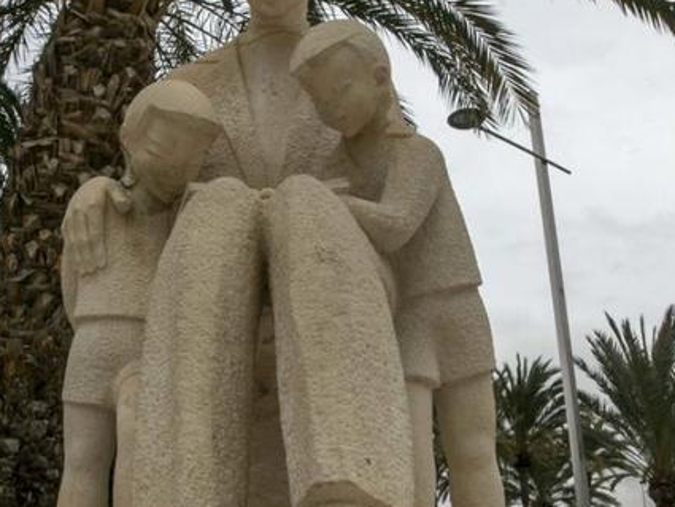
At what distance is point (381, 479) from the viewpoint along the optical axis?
84.0 inches

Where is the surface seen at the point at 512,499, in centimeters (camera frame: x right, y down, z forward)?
(529, 757, 3353)

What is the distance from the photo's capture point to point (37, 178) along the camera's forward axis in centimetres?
708

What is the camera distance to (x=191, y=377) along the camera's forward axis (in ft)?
7.38

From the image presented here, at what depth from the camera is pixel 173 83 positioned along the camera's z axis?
268 cm

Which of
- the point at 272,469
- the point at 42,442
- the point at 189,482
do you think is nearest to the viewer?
the point at 189,482

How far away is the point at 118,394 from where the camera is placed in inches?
96.5

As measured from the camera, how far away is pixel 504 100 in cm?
984

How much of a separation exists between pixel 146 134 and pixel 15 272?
4.68m

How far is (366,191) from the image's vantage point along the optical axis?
273 centimetres

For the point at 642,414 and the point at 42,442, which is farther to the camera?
the point at 642,414

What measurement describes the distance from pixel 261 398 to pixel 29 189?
494cm

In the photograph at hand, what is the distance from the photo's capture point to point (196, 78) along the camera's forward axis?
2.97 metres

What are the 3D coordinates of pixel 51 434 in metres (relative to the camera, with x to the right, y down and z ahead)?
(-1.81, 1.14, 6.65)

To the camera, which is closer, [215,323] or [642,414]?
[215,323]

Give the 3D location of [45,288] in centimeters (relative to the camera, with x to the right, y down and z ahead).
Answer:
(-190, 23, 689)

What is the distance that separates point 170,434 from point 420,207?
79 cm

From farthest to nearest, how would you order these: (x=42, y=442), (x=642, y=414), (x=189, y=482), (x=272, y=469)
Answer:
(x=642, y=414) > (x=42, y=442) > (x=272, y=469) > (x=189, y=482)

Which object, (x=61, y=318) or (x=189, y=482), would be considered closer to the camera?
(x=189, y=482)

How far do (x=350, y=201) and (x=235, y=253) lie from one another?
0.99 ft

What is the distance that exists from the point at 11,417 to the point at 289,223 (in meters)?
4.91

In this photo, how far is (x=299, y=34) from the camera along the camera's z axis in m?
3.03

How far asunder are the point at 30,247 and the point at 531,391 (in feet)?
64.2
